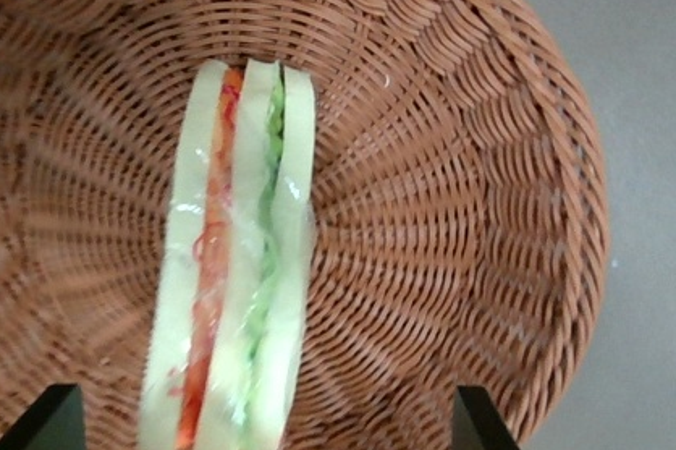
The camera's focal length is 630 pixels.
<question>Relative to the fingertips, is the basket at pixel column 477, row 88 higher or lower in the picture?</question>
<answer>higher</answer>
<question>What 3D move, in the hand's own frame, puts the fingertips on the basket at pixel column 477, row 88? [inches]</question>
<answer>3.0 in to the right, 3.1 in up, 4.1 in forward</answer>
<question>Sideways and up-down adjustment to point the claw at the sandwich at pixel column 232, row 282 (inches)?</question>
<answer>0.8 in to the left, 0.2 in up</answer>
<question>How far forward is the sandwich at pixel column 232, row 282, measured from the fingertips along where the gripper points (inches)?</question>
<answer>3.1 in</answer>
